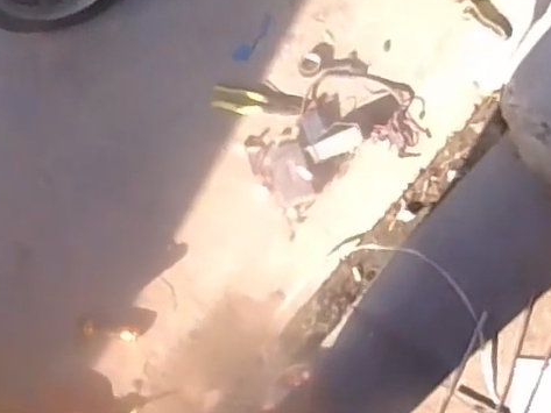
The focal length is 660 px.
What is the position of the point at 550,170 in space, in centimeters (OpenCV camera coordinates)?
(59.2, -7.2, 145.2)

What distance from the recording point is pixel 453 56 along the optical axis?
59.12 inches

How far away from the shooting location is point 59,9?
1.466 metres

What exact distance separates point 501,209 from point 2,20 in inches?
46.29

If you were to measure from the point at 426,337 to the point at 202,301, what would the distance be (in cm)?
49.0

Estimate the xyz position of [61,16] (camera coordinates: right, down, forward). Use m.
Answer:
(-0.477, -0.414, 1.521)

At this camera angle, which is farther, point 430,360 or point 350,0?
point 350,0

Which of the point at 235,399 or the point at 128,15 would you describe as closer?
the point at 235,399

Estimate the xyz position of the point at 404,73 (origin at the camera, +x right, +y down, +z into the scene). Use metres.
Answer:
(0.285, -0.286, 1.510)

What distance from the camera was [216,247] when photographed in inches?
57.68

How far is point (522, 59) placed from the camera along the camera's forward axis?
1.450m

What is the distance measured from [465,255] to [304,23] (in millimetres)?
645

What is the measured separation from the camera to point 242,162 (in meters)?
1.504

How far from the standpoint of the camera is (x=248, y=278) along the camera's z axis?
141.3 cm

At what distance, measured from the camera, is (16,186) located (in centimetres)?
158.4

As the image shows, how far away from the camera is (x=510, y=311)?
1.487m

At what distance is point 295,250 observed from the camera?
4.628 feet

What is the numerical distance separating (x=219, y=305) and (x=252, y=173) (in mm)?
302

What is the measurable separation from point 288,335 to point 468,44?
0.745 metres

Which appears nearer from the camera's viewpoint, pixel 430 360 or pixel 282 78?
pixel 430 360

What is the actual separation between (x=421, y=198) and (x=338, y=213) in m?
0.201
